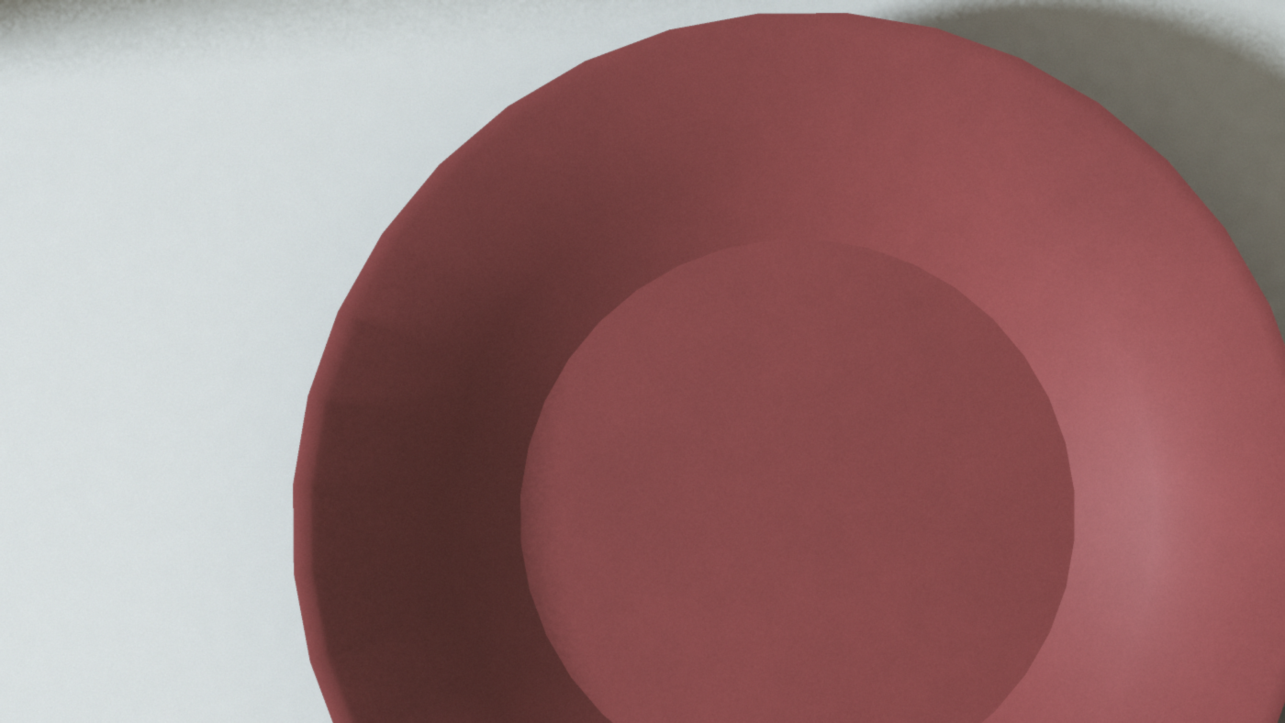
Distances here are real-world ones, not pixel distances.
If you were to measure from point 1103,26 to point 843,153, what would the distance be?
0.06 meters

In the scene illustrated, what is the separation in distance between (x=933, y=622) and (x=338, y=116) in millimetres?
146

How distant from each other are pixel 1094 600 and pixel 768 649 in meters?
0.06

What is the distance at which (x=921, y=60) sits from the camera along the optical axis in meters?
0.40

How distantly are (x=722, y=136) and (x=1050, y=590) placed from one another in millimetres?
104

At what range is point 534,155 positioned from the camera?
0.40 metres

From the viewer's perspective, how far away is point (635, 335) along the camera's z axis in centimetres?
41.4

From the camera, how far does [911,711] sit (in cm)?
41.5

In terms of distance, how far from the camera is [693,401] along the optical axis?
1.360 feet

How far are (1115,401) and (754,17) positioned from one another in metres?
0.10

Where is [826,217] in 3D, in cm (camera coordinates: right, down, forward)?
(3.4, -2.7, 41.2)

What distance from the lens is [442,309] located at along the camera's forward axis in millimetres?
402

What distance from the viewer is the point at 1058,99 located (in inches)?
15.53

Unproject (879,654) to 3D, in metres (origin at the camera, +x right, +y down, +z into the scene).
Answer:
(0.044, 0.055, 0.415)

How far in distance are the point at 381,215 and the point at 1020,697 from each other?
0.15 meters

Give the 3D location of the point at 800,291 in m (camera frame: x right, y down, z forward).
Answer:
(0.029, -0.013, 0.414)

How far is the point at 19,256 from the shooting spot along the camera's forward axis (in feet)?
1.37

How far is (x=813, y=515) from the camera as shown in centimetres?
41.5
